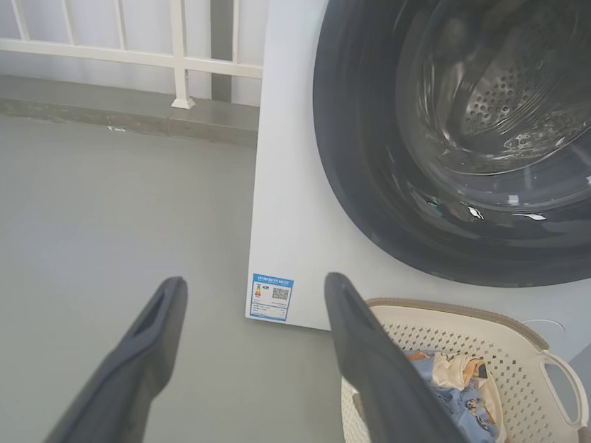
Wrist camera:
What is the depth value of the spot at <232, 161>? Tell me briefly.

Maybe 1096 mm.

Is the distance from the camera to the spot at <302, 266> smaller than the distance from the camera to the spot at <302, 119>?

No

At what distance from the camera does the spot at <180, 268> appear? Tell me briefly.

Looks like 693 mm.

How far is the spot at <462, 347> from me, looking through this camera? Tell me briefly.

About 571 mm.

